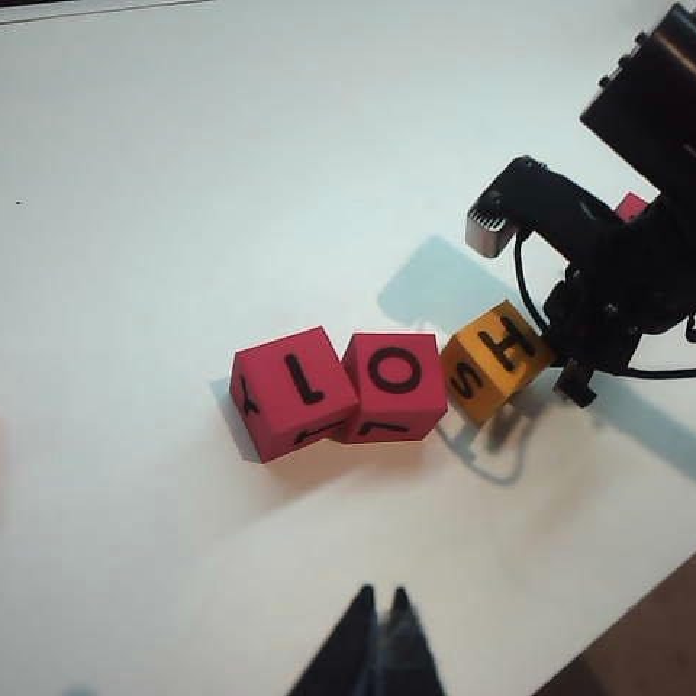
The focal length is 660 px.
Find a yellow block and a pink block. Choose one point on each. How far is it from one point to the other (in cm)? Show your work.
Yellow block: pixel (496, 354), depth ~ 38.5 cm
Pink block: pixel (293, 395), depth ~ 33.8 cm
Offset across the image ~ 11.0 cm
Depth offset = 38.5 - 33.8 = 4.7 cm
Straight-line distance = sqrt(offset across the image**2 + depth offset**2) = sqrt(11.0**2 + 4.7**2) = 12.0 cm
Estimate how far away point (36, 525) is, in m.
0.328
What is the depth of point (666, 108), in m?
0.283
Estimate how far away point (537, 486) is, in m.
0.428
